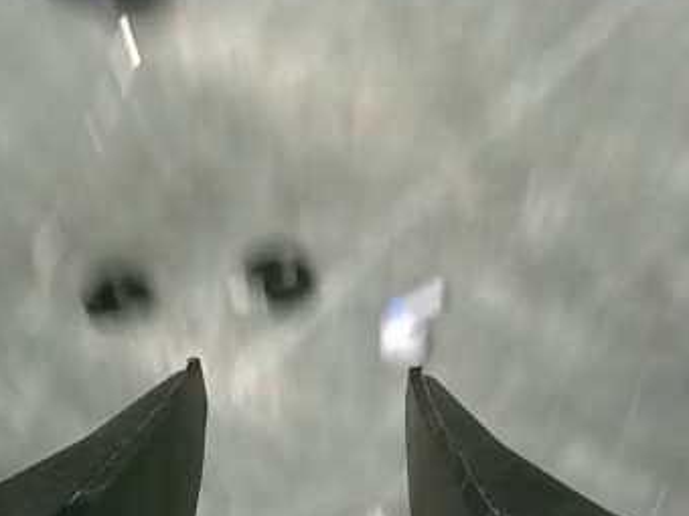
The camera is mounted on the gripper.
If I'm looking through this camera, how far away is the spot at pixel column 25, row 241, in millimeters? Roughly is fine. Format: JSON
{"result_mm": 340}
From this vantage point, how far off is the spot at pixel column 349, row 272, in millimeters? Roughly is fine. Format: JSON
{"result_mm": 314}
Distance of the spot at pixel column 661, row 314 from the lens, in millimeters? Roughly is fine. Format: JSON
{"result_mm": 293}
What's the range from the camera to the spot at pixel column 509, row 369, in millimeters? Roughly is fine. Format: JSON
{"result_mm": 302}
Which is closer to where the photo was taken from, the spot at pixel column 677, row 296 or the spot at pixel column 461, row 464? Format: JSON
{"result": "spot at pixel column 461, row 464"}
